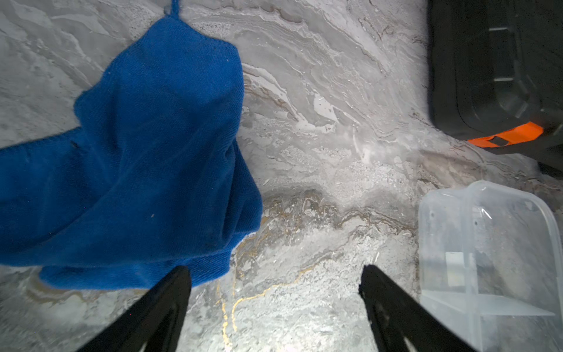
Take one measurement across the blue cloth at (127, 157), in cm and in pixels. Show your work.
True span ≈ 17.1 cm
Opposite edges: (123, 51), (133, 287)
Span in pixels = sqrt((133 - 123)^2 + (287 - 51)^2) = 236 px
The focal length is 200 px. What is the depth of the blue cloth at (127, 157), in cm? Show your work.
Depth = focal length * true span / span in pixels = 200 * 17.1 / 236 = 14.5 cm
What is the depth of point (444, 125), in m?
0.244
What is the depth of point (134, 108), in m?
0.157
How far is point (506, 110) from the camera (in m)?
0.199
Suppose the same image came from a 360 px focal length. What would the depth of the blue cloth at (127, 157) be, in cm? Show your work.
Depth = focal length * true span / span in pixels = 360 * 17.1 / 236 = 26.1 cm
